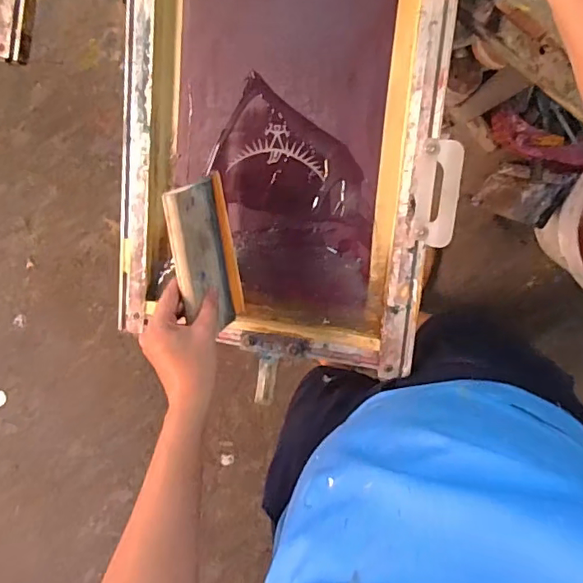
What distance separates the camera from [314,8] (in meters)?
0.580

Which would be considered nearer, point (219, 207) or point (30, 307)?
point (219, 207)

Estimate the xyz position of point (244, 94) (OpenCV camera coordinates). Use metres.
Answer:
(-0.059, -0.253, 0.626)

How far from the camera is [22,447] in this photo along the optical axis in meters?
1.599

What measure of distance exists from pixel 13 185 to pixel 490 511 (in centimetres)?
151.6

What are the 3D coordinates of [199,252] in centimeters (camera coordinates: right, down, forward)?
(-10.2, -4.7, 57.3)

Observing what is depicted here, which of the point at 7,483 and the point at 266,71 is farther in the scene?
the point at 7,483

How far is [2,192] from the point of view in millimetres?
1449

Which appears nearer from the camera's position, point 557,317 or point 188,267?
point 188,267

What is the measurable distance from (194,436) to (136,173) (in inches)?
13.27

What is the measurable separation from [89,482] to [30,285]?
1.963 ft

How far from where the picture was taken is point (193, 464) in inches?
20.09

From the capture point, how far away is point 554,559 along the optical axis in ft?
0.806

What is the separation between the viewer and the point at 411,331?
637 millimetres

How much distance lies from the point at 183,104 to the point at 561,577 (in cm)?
60.2

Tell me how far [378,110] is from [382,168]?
6.9cm

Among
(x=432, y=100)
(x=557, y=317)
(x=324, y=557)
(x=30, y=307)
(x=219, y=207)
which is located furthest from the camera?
(x=30, y=307)

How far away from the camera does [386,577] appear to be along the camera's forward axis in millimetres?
300

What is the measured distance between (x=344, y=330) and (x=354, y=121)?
0.863 ft

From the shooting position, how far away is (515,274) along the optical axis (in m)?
1.237

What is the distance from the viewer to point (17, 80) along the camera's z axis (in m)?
1.295

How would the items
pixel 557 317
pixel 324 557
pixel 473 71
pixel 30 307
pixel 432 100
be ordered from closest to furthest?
1. pixel 324 557
2. pixel 432 100
3. pixel 473 71
4. pixel 557 317
5. pixel 30 307

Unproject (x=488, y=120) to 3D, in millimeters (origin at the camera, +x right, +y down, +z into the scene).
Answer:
(465, -407, 1165)
